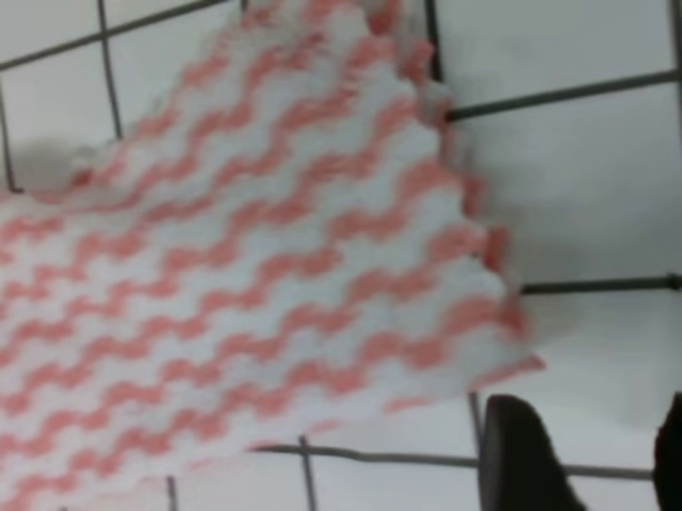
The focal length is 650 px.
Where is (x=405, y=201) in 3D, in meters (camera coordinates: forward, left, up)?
(0.150, -0.018, 0.017)

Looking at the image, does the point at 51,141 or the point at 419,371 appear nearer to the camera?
the point at 419,371

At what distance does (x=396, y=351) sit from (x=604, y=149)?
0.064 metres

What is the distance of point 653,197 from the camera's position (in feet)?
0.454

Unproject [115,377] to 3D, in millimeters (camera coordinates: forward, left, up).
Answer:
(188, 62, -30)

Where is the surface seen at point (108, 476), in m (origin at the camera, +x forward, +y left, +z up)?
(0.193, 0.065, -0.060)

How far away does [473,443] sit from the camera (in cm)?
15.5

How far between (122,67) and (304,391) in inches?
4.22

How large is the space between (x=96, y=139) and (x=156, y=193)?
33 millimetres

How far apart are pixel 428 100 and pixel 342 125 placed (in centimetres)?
2.1

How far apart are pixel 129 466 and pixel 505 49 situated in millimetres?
150

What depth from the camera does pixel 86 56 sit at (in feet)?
0.635

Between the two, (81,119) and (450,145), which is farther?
(81,119)

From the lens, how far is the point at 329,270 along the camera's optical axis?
0.158 metres

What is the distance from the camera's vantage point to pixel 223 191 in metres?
0.169

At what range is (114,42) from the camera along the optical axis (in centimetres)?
18.9

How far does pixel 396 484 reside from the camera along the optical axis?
16.4 centimetres

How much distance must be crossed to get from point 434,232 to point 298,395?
5.3 cm

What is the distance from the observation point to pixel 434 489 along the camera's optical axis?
160 mm

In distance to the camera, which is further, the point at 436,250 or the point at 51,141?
the point at 51,141

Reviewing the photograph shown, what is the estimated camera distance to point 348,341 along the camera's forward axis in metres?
0.158
